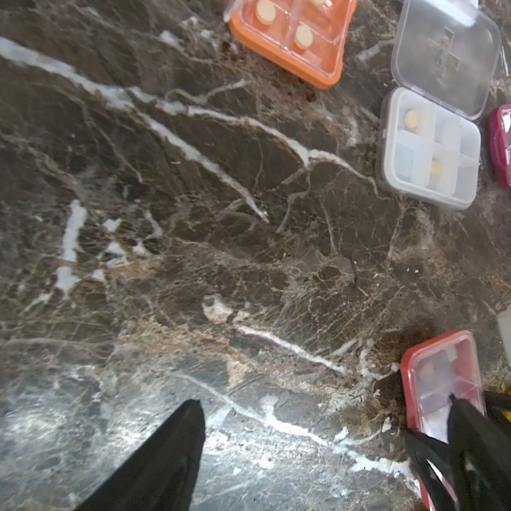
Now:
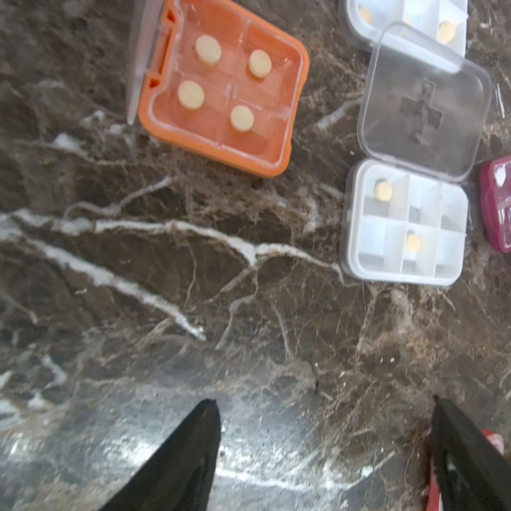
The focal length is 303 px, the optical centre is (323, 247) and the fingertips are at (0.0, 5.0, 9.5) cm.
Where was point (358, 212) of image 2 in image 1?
[393, 130]
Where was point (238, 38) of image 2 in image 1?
out of view
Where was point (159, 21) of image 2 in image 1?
out of view
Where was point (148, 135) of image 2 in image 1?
[230, 42]
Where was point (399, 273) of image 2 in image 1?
[426, 189]
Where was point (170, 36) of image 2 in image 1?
out of view
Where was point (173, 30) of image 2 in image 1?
out of view
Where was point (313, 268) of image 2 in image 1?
[353, 178]
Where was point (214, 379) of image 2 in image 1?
[274, 258]
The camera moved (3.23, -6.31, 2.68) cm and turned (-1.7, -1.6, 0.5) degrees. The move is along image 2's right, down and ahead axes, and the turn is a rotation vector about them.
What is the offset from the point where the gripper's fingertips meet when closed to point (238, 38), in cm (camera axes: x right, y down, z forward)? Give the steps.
Same point in image 1: out of view, so can't triangulate
Estimated depth ~ 14.8 cm
Right of the camera ~ -4.2 cm
Down from the camera ~ -9.6 cm
From the fingertips = (right, down, depth) - fingertips = (-4.2, -9.6, 14.8) - (0.0, 5.0, 9.5) = (-4.2, -14.6, 5.3) cm
If I closed now, would that point be between the fingertips? no
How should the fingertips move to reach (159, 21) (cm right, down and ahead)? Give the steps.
Same point in image 1: out of view, so can't triangulate
Estimated depth ~ 12.9 cm
Right of the camera ~ -7.0 cm
Down from the camera ~ -9.0 cm
From the fingertips = (right, down, depth) - fingertips = (-7.0, -9.0, 12.9) - (0.0, 5.0, 9.5) = (-7.0, -14.0, 3.4) cm
If I closed now, would that point be between the fingertips? no
